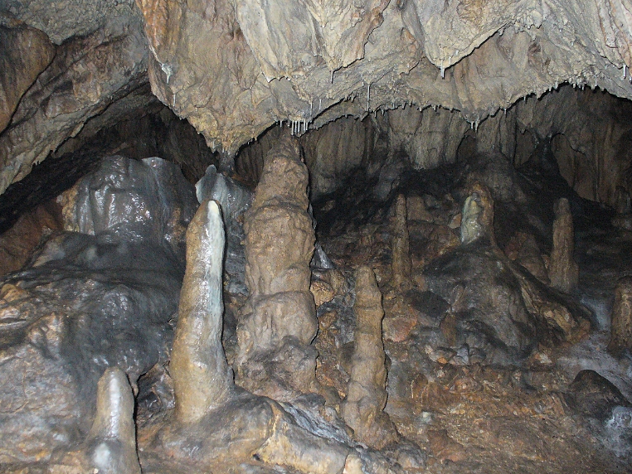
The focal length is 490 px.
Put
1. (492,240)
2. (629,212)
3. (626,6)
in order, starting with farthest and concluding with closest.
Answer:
(629,212), (492,240), (626,6)

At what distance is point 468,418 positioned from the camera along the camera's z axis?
297 inches

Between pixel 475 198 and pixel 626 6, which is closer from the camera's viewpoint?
pixel 626 6

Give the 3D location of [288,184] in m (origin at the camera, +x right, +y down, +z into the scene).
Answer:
(-0.49, -0.92, 8.54)

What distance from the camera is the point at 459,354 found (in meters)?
8.59

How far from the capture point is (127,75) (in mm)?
10326

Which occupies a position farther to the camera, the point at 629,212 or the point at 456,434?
the point at 629,212

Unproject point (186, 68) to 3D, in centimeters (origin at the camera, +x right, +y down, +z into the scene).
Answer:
(-221, -288, 833)

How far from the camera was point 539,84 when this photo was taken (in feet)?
27.9

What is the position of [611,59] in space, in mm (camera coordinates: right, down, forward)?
(3347, -2014, 5546)

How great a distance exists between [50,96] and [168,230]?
13.1 ft

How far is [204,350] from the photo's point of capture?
579cm

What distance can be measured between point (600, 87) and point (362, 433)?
6070 mm

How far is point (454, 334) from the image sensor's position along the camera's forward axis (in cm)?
892

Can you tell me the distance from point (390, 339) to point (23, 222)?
8.38 metres

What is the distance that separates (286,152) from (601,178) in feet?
33.2

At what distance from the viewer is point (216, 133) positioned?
988cm

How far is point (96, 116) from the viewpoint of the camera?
13030mm

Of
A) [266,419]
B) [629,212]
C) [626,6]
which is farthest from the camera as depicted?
[629,212]

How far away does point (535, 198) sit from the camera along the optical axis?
42.7ft

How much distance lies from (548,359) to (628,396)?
4.16ft

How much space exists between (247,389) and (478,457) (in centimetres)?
338
